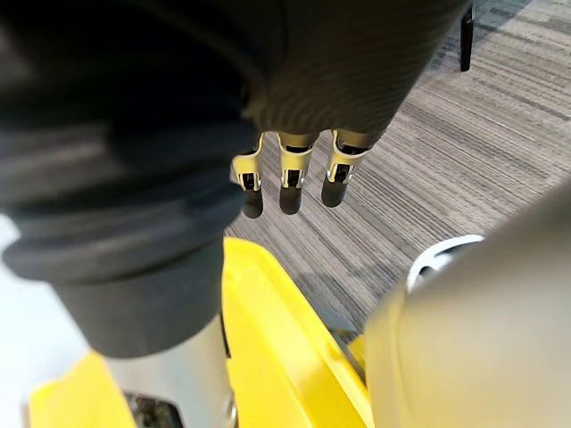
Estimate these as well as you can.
Input: the depth at pixel (435, 185)?
Output: About 22.0 inches.
Input: How far is pixel (205, 369) from where the picture was taken?
Output: About 2.7 inches.
Input: For this image, determine the depth of pixel (282, 88).
Output: About 2.5 inches.
Input: What's the distance from my viewpoint to pixel (173, 411)?
Output: About 2.5 inches.
